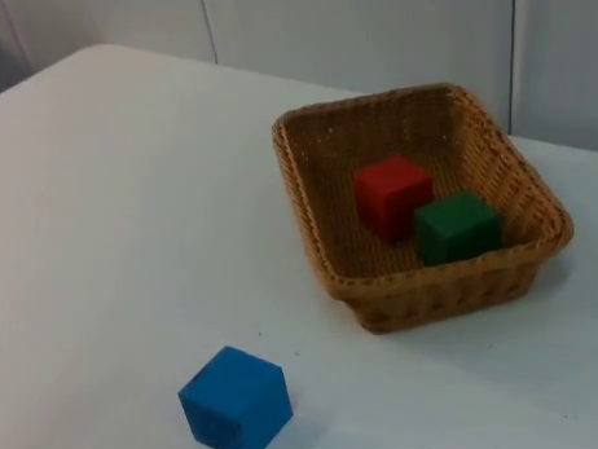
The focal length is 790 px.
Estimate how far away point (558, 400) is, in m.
0.54
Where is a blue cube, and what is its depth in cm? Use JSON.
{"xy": [234, 401], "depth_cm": 49.6}
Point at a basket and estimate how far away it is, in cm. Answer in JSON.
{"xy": [421, 291], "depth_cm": 56.2}
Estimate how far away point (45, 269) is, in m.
0.70
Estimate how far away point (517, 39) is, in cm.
77.1
